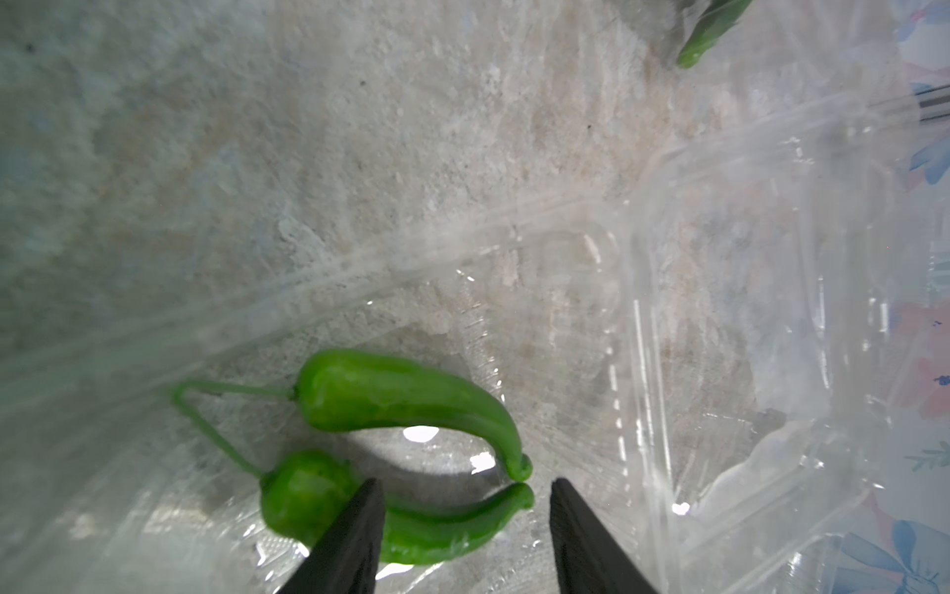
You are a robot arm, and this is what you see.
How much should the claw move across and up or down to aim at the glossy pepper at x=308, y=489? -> left: 4.3 cm, up: 0.6 cm
